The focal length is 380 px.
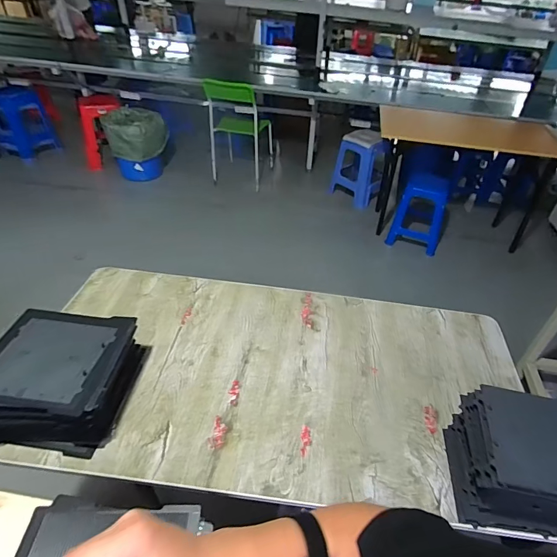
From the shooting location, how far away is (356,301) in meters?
1.064

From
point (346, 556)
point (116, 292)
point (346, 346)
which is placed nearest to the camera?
point (346, 556)

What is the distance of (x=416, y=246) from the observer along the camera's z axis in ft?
8.182

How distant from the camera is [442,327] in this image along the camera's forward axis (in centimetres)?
100.2

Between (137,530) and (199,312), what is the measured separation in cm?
76.0

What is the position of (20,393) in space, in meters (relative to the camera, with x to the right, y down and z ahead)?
(-0.444, 0.202, 0.683)

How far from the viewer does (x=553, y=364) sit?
1.640 meters

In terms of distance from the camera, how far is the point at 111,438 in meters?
0.730

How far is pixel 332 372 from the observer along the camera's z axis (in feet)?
2.861

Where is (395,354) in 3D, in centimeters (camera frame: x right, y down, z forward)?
(29.1, 19.0, 91.5)

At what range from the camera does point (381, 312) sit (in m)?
1.036

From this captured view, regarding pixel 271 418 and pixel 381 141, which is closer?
pixel 271 418

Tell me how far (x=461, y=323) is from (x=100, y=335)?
88.4 cm

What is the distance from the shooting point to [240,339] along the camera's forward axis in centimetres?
93.9

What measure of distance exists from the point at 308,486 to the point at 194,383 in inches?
12.93

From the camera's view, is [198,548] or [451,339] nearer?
[198,548]

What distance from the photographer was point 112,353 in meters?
0.750

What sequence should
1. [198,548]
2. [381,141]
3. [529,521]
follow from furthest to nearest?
[381,141] > [529,521] > [198,548]

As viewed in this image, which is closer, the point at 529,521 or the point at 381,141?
the point at 529,521

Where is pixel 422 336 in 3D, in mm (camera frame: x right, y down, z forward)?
(381, 156, 974)

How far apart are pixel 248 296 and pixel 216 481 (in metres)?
0.498

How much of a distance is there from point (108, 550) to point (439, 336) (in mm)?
904

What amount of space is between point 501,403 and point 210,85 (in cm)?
244.1
